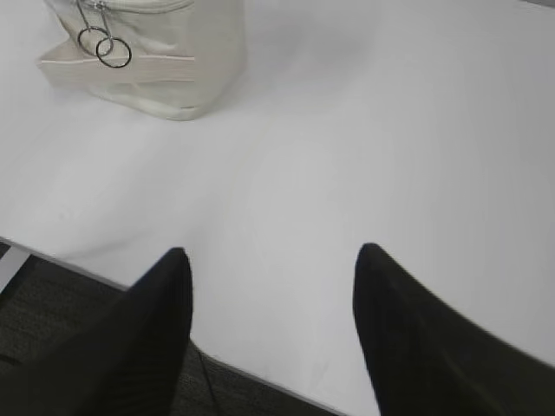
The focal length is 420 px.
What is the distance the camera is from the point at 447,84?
0.457m

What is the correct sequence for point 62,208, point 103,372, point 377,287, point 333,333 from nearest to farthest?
1. point 103,372
2. point 377,287
3. point 333,333
4. point 62,208

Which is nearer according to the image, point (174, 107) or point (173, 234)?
point (173, 234)

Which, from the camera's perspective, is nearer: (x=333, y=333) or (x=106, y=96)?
(x=333, y=333)

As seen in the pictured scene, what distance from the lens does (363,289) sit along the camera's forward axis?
110mm

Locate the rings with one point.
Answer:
[105,45]

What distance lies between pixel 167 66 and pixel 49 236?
171mm

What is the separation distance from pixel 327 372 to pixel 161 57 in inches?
11.04

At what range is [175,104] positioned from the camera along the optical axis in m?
0.413

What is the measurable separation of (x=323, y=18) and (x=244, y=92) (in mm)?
167

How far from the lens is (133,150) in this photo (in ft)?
1.322

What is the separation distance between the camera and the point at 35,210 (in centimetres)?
36.2

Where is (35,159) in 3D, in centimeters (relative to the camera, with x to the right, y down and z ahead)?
(-22.5, -3.0, 39.7)

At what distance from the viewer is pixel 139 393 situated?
0.254 ft

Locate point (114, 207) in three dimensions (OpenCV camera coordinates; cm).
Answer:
(-14.0, 1.3, 36.3)

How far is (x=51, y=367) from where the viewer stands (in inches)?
2.64

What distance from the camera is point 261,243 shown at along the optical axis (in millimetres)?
340

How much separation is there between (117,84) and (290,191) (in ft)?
0.670
